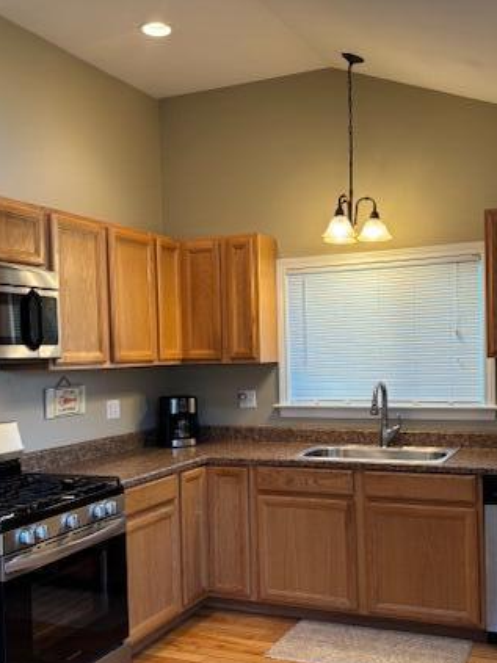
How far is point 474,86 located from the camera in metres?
3.65

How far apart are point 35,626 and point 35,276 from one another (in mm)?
1427

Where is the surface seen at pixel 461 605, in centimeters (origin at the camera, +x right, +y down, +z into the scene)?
(101, 130, 334)

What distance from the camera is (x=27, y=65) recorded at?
369cm

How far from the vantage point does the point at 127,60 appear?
161 inches

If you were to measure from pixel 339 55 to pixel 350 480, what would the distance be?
2.24 metres

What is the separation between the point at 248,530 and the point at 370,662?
0.93 meters

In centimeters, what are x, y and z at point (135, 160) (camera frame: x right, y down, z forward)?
(-69, -104, 453)

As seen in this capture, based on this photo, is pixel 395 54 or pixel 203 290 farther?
pixel 203 290

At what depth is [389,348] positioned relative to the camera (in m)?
4.16

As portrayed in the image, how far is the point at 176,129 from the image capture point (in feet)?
15.5

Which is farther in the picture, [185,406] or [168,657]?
[185,406]

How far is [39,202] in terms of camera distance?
147 inches

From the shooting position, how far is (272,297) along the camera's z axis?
4380mm

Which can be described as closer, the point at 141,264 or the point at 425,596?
the point at 425,596

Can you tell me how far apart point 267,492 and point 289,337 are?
3.46 feet

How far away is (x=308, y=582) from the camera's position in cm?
368

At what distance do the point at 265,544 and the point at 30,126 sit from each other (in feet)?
8.02

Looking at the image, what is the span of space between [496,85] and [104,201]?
2.18 meters

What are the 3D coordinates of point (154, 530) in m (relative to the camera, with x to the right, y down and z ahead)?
(-0.45, 0.96, 3.44)

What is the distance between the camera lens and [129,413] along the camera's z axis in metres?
4.32
